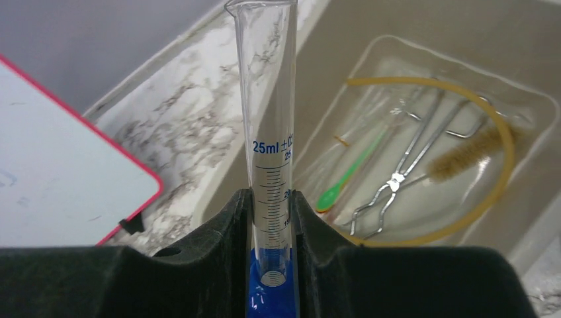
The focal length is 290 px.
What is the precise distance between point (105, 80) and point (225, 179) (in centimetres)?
48.0

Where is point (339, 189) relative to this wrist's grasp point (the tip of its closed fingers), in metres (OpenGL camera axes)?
(0.074, -0.015, -0.197)

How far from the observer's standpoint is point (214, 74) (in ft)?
1.553

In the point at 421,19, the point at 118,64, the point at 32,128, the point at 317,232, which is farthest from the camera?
the point at 118,64

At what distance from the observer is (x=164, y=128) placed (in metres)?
0.512

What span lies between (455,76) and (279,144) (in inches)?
10.52

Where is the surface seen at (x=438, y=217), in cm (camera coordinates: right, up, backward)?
(16.4, -6.0, -29.8)

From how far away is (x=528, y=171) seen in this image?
0.241m

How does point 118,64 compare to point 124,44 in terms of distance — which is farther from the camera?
point 118,64

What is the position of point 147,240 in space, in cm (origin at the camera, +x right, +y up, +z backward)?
(-23.5, -14.0, -49.7)

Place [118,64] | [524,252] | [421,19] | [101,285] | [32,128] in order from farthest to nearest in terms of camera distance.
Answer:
[118,64] > [32,128] > [421,19] > [524,252] > [101,285]

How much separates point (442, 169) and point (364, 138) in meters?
0.088

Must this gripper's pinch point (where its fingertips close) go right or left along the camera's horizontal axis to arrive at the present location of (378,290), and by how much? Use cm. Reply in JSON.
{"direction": "right", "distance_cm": 1.6}

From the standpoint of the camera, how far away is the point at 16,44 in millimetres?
451

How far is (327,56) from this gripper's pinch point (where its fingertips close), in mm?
174

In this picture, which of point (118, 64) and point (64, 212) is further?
point (118, 64)

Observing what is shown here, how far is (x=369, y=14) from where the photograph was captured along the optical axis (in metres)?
0.272

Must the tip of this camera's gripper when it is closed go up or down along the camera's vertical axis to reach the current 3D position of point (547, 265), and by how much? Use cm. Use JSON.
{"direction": "down", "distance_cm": 7.6}

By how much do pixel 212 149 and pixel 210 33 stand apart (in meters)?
0.203

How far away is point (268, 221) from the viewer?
0.126 meters

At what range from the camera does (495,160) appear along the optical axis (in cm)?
27.9

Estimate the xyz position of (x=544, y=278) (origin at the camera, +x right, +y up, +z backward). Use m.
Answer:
(0.238, -0.107, -0.259)

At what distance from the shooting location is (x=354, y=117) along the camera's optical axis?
34.1 centimetres

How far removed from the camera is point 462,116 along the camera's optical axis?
0.299 metres

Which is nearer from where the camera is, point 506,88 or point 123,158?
point 506,88

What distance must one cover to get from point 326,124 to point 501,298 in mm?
313

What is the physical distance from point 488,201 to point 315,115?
19.0 centimetres
